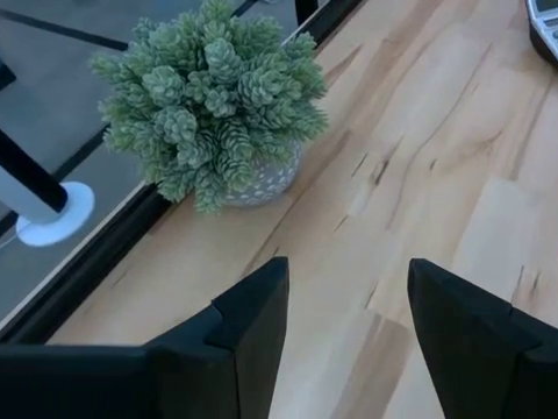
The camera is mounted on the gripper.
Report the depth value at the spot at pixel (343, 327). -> The spot at pixel (343, 327) sits about 250 mm away.
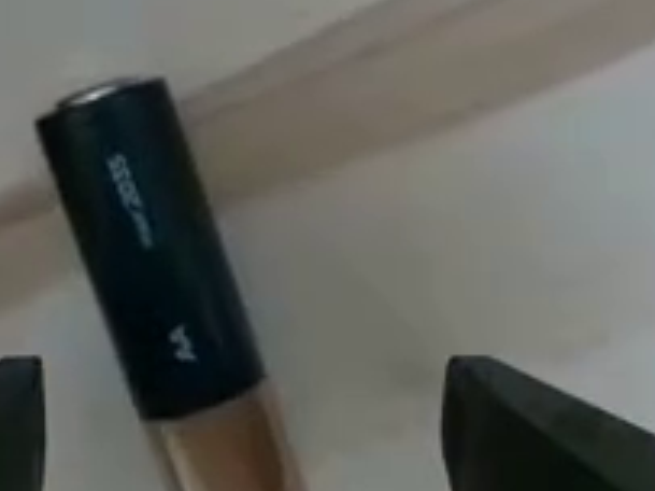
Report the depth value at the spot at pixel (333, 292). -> The spot at pixel (333, 292) sits about 121 mm away.
